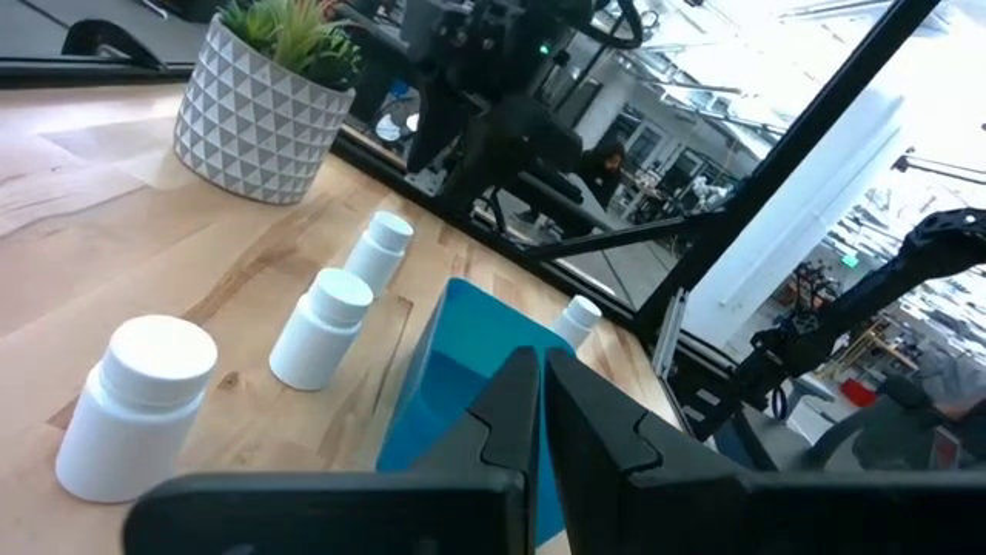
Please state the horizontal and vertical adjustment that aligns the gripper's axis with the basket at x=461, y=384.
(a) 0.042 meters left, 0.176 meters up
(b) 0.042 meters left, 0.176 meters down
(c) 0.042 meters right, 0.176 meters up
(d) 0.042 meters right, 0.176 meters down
(b) 0.042 meters left, 0.176 meters down
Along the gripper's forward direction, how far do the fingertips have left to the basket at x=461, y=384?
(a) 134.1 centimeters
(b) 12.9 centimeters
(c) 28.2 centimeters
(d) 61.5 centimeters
(c) 28.2 centimeters
